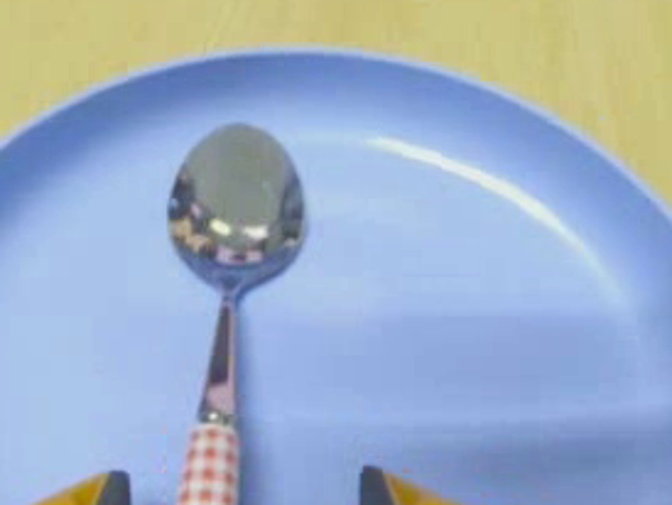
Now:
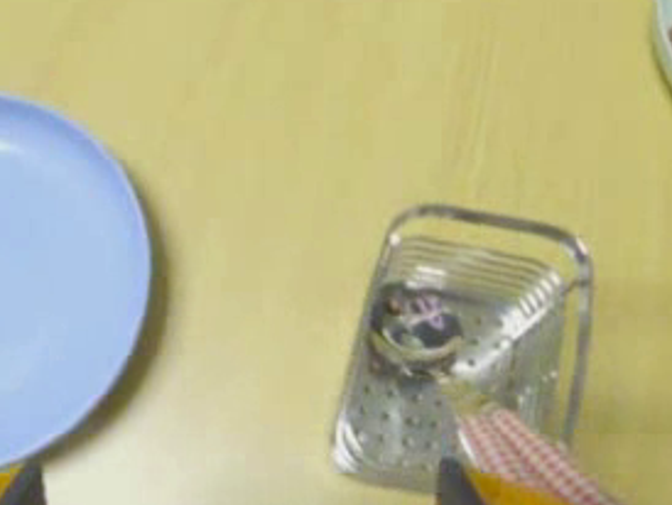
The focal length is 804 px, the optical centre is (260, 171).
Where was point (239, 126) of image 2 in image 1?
[632, 110]
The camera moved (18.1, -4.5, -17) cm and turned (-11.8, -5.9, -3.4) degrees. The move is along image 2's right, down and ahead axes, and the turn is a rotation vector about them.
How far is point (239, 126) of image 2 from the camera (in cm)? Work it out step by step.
Same point in image 1: (632, 110)
Lens distortion: too large to triangulate
Depth by eye: about 42.1 cm
